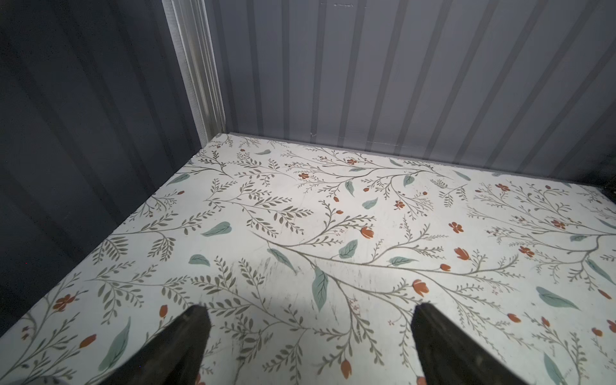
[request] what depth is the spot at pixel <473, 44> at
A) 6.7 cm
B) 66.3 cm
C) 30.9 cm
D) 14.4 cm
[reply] C) 30.9 cm
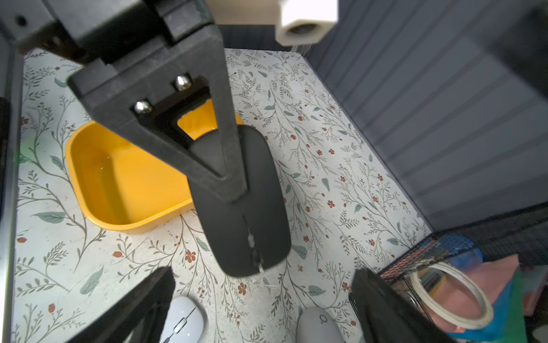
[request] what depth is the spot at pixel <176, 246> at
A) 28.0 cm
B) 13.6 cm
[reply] A) 28.0 cm
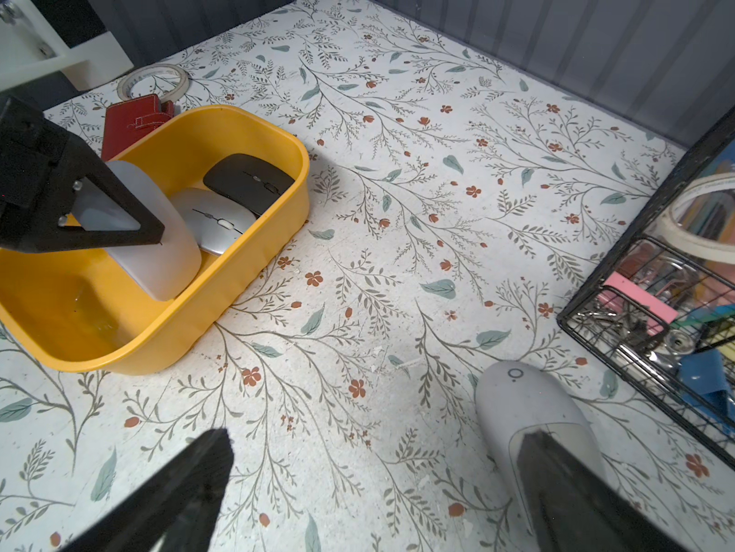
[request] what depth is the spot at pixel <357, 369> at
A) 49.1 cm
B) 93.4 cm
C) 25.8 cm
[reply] C) 25.8 cm
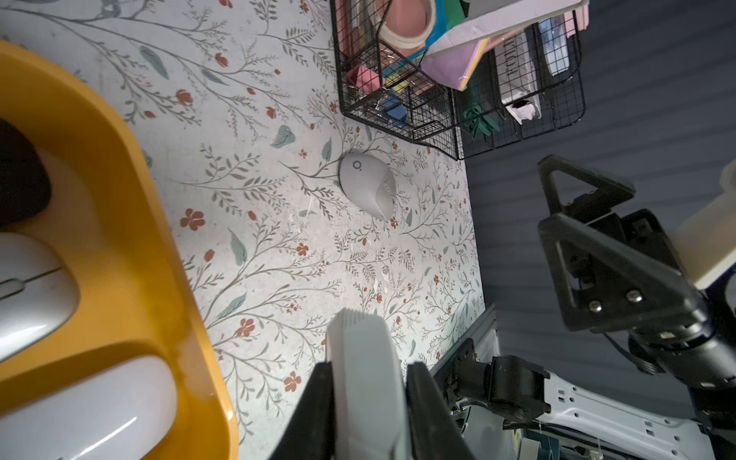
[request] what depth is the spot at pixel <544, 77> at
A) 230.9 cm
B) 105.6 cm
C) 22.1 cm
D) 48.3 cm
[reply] D) 48.3 cm
